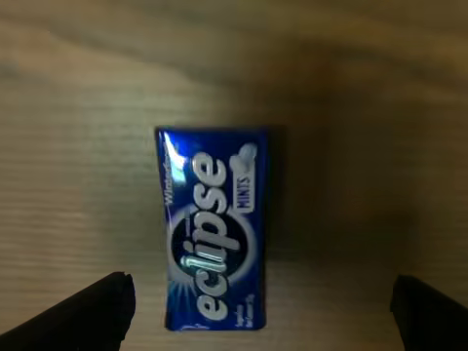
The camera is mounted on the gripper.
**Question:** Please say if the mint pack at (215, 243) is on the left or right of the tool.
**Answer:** Relative to my fingers, the mint pack at (215, 243) is on my left.

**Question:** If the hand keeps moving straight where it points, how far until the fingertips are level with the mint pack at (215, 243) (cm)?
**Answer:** The approach-axis offset between the TCP and the mint pack at (215, 243) is 1.6 cm.

